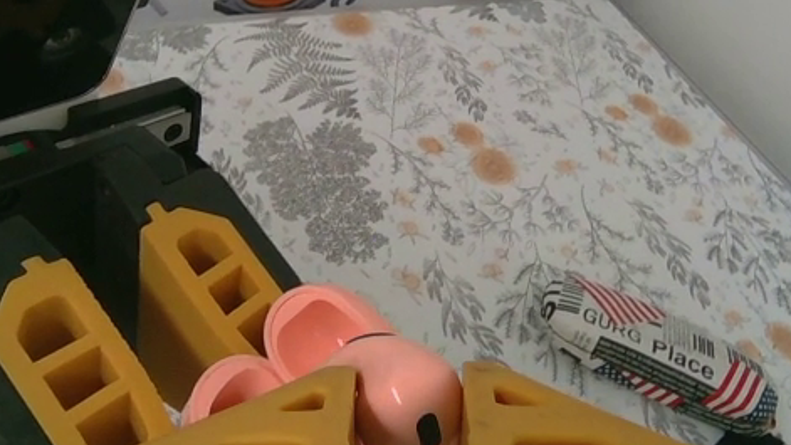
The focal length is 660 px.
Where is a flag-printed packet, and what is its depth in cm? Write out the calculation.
Position in the image: (647, 350)
Endpoints: (543, 301), (775, 409)
Span in pixels = √((775 − 543)² + (409 − 301)²) = 256 px
Physical span ≈ 15.9 cm
Depth = focal length × physical span ÷ span in pixels = 660 × 15.9 ÷ 256 = 41.0 cm
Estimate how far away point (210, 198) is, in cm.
15.6
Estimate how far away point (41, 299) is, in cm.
12.4
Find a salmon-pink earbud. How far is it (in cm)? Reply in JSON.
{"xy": [408, 403], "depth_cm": 8.3}
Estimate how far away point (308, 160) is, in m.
0.531
